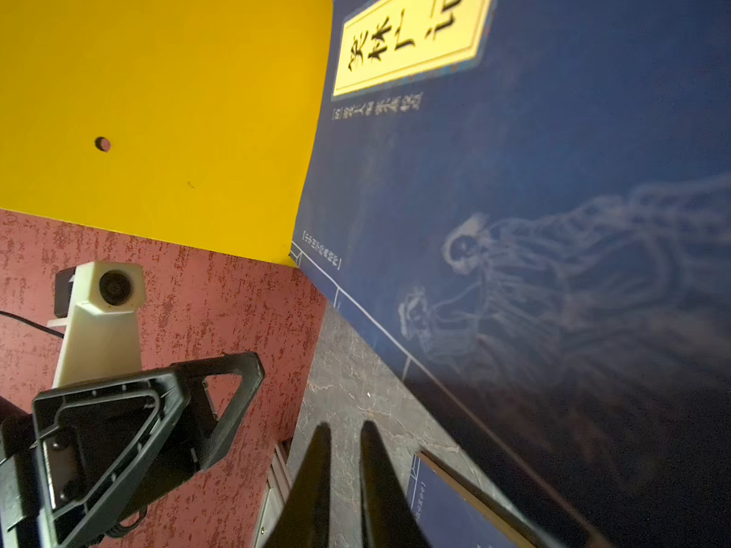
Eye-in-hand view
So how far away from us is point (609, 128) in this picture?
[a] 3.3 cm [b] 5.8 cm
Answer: b
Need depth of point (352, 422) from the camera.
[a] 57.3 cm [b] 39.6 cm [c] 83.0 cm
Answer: b
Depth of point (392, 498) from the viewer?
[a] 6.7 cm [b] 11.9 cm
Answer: a
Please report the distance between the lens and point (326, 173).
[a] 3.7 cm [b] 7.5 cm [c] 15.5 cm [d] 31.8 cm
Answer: c
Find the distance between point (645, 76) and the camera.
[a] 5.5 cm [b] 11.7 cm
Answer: a
